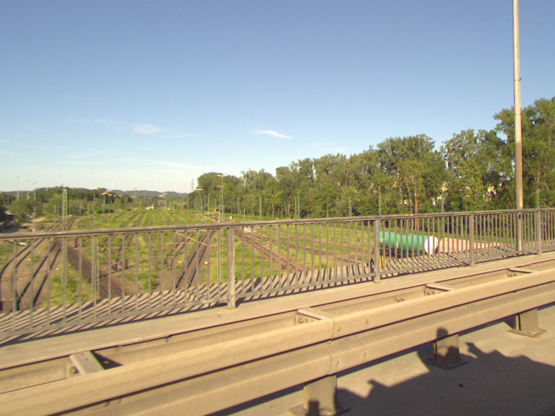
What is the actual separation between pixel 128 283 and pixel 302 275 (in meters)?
21.8

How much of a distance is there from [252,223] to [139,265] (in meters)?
71.2

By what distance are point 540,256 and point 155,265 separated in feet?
230

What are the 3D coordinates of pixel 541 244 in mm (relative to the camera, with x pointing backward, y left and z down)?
(-11379, -6682, 899)

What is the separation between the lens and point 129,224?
5.00m

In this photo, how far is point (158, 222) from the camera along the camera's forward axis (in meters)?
5.20

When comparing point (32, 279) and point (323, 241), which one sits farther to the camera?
point (32, 279)

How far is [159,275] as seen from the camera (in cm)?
6362

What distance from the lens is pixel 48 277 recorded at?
6461 cm

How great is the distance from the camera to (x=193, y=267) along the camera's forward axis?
234ft

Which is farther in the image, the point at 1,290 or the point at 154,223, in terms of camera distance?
the point at 1,290

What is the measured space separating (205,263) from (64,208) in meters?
23.4

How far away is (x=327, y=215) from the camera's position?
6.41m

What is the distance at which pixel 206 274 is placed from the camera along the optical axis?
210 ft

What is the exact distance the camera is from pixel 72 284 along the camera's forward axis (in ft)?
184

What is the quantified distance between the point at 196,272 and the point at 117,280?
34.3 feet

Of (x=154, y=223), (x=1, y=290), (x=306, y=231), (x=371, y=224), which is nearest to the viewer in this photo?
(x=154, y=223)

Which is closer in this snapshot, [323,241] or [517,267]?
[323,241]

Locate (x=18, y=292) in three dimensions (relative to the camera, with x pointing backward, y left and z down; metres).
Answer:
(-55.08, 28.40, 8.88)

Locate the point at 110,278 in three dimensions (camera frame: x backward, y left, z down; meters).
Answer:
(-63.26, 21.40, 8.68)

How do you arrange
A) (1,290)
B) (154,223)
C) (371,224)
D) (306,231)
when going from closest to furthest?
(154,223) → (306,231) → (371,224) → (1,290)

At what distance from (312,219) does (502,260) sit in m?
4.66

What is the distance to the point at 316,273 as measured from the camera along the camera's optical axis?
64.4m
